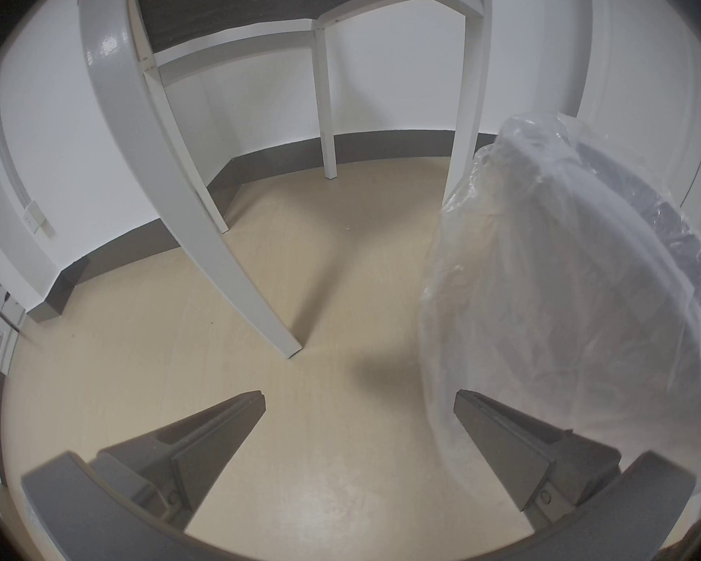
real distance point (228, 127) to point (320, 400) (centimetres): 73
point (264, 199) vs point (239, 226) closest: point (239, 226)
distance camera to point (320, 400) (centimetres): 23
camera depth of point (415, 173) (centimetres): 56
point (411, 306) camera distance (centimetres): 29
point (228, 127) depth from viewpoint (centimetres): 49
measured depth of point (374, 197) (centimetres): 49
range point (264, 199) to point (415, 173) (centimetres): 43
